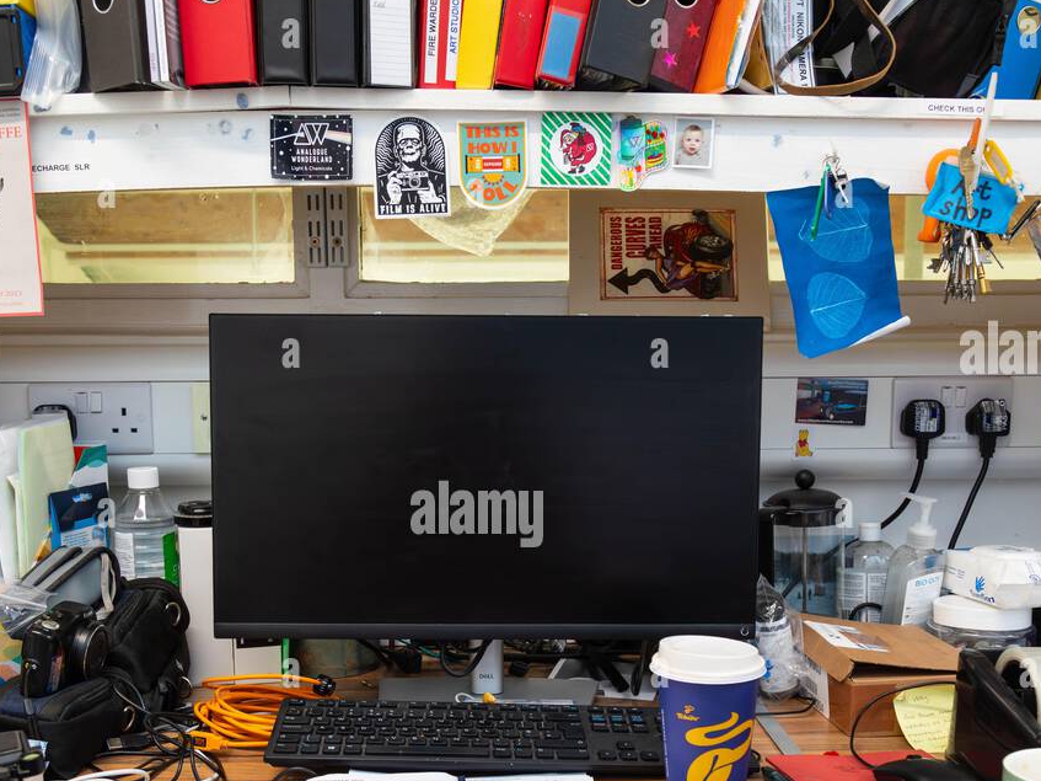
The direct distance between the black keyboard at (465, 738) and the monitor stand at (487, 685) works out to 15 cm.
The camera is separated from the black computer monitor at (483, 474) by 122 cm.
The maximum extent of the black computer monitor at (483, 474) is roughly 52 cm.
